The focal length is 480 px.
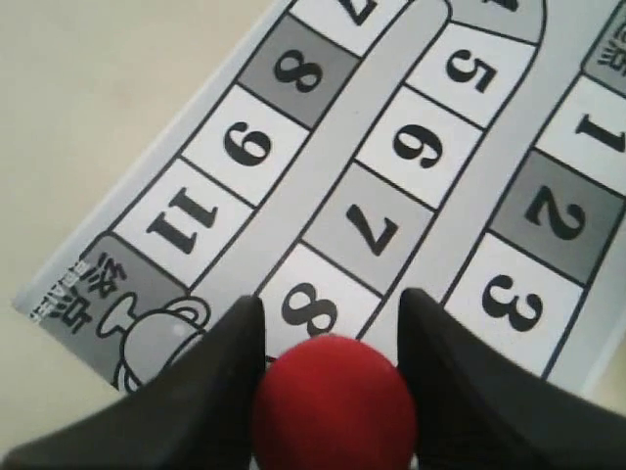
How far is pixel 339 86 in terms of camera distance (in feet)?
0.77

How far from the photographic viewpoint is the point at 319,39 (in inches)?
9.58

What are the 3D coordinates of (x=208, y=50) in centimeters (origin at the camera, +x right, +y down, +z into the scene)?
(-5.2, -8.3, 24.3)

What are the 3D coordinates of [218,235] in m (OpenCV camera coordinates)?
(-0.042, 0.009, 0.216)

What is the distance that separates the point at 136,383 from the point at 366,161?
13.7 centimetres

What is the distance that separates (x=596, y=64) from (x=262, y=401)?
0.23 metres

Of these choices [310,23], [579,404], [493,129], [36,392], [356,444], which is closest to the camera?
[579,404]

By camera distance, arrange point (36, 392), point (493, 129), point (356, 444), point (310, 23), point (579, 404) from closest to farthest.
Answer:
1. point (579, 404)
2. point (356, 444)
3. point (36, 392)
4. point (493, 129)
5. point (310, 23)

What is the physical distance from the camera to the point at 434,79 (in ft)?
0.77

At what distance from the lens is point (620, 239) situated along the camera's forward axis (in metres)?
0.21

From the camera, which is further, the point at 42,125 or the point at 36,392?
the point at 42,125

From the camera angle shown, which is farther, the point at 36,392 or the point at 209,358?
the point at 36,392

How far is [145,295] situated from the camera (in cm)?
20.9

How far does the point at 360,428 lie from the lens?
0.313 ft

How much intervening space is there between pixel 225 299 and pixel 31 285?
0.277ft

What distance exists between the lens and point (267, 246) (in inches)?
8.41

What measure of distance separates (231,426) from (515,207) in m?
0.17

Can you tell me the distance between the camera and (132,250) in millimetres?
215

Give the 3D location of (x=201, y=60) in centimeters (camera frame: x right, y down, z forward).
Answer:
(-5.5, -7.7, 24.2)

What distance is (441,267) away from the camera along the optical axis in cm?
20.8

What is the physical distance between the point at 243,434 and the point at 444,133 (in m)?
0.17

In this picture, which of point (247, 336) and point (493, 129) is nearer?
point (247, 336)

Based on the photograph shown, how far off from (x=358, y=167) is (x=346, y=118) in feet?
0.09
